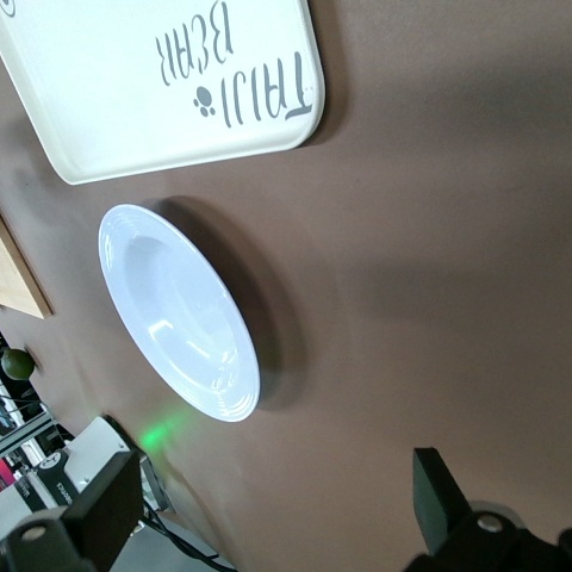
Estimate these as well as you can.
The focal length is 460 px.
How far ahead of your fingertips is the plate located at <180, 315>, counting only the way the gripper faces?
I'd say 29.4 cm.
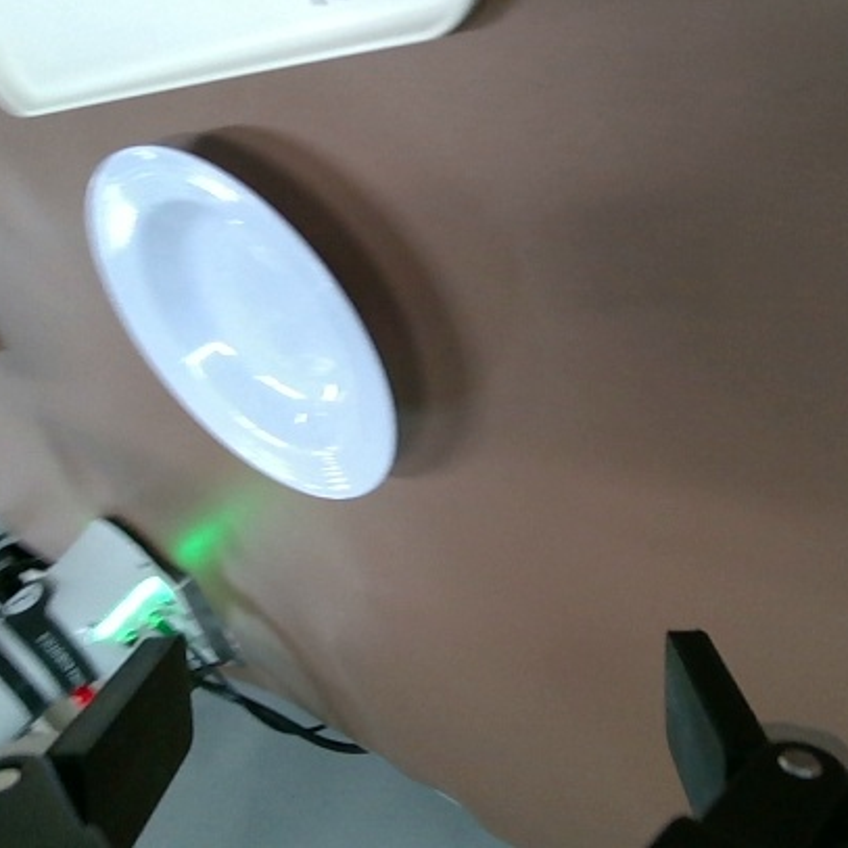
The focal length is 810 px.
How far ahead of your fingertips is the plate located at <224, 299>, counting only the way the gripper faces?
I'd say 31.2 cm.
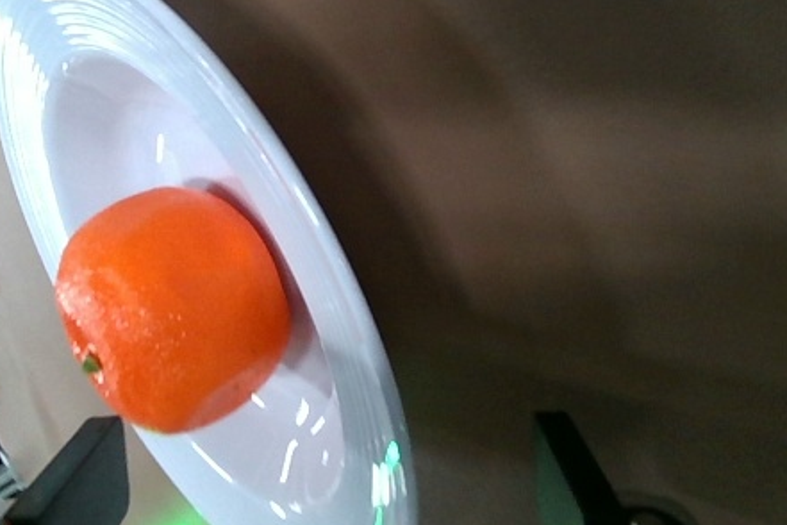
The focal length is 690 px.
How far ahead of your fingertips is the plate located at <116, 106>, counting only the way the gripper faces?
I'd say 7.5 cm.
